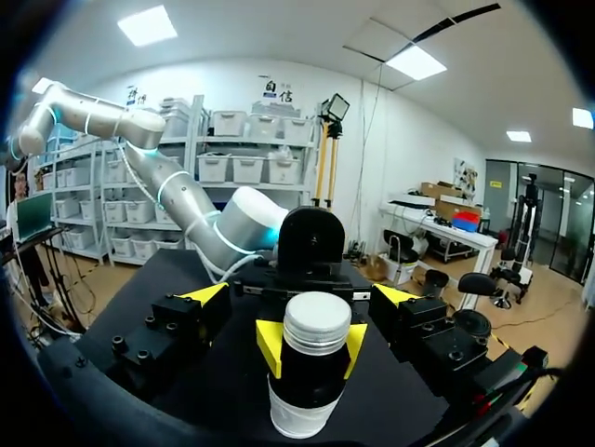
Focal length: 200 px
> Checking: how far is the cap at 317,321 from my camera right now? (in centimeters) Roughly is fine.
About 10 cm.
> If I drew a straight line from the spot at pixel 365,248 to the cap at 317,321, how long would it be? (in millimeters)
About 2827 mm.
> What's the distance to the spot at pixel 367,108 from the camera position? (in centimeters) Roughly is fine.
About 229 cm.
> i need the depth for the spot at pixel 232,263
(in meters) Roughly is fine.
About 0.33 m.
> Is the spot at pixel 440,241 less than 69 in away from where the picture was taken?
No.
